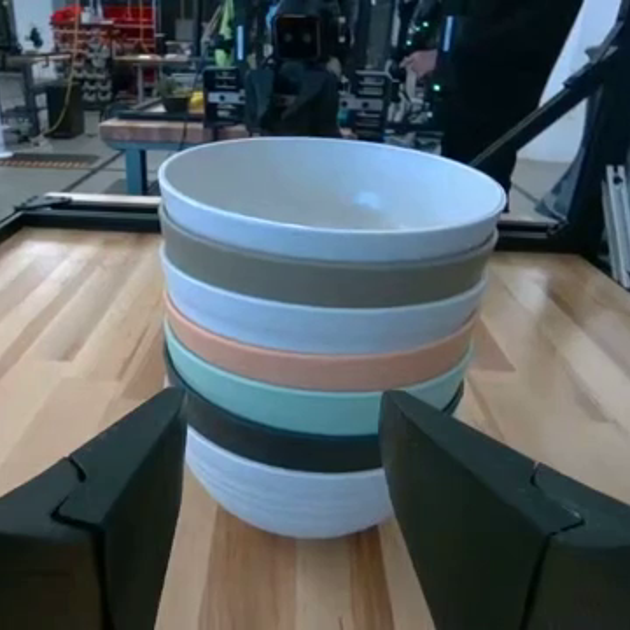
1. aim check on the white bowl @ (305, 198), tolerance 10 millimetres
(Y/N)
N
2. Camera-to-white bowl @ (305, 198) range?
318 millimetres
